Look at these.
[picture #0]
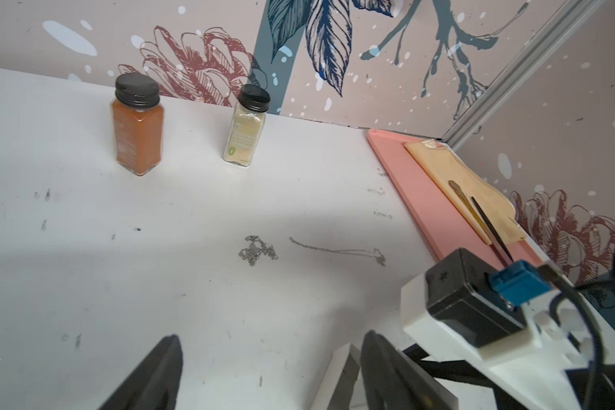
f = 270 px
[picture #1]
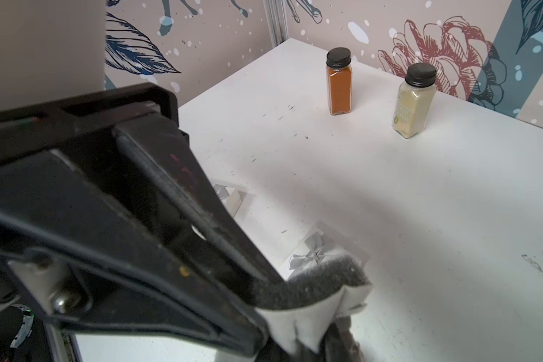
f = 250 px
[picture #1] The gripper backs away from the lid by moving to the left.
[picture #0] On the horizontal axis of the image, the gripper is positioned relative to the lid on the right.
